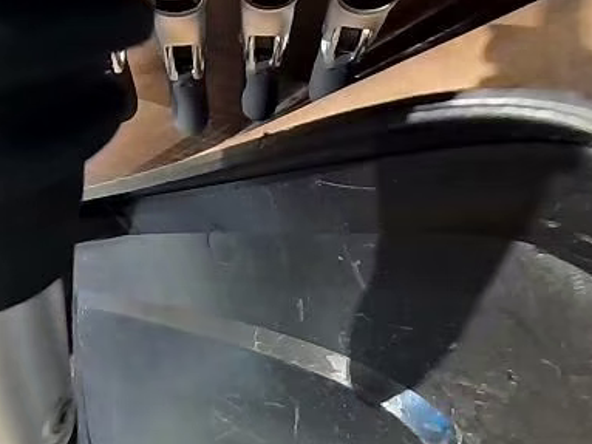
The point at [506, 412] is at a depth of 104 mm.
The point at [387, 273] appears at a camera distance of 113 mm.
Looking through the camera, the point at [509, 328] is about 101 mm away.
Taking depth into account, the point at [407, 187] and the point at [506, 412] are 48 mm apart.
